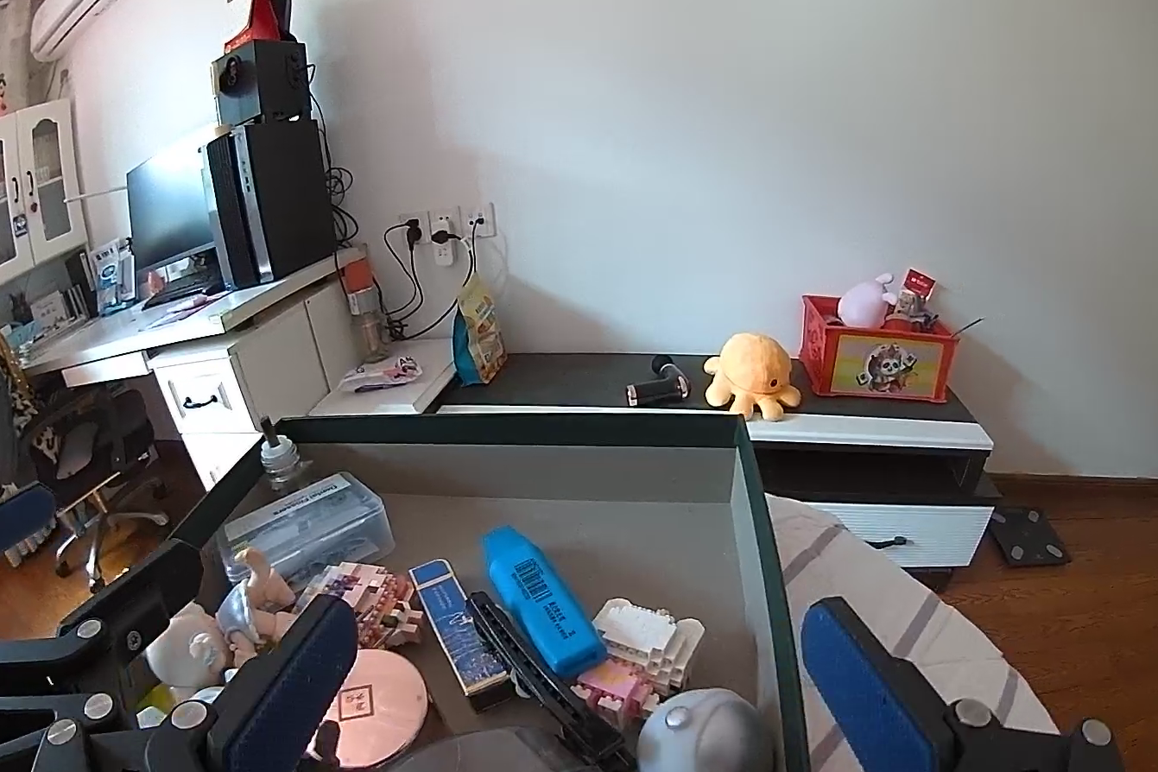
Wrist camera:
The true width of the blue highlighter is 2.4 cm.
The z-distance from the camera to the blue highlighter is 20.6 cm.
